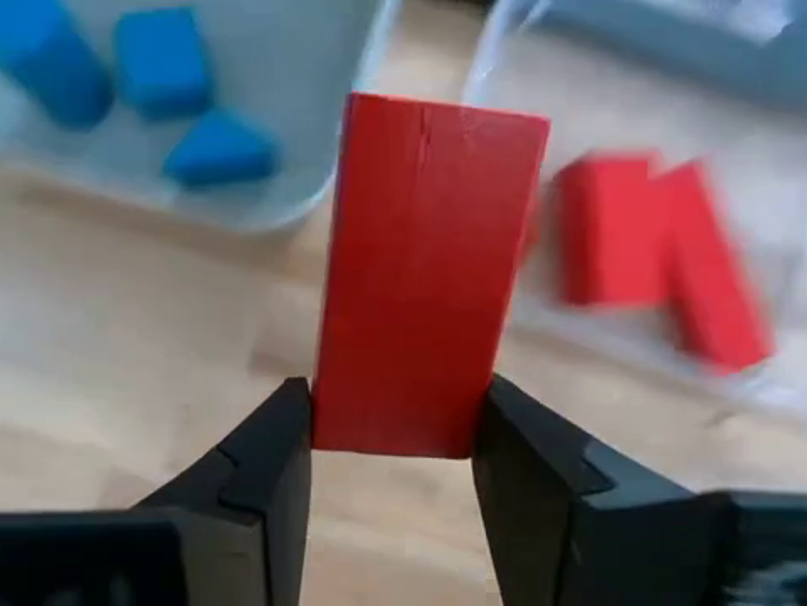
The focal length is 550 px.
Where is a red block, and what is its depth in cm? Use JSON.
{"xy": [443, 160], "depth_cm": 7.8}
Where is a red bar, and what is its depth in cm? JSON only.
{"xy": [614, 226], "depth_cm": 21.7}
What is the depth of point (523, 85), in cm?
24.9
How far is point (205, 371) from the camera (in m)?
0.233
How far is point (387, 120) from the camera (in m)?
0.076
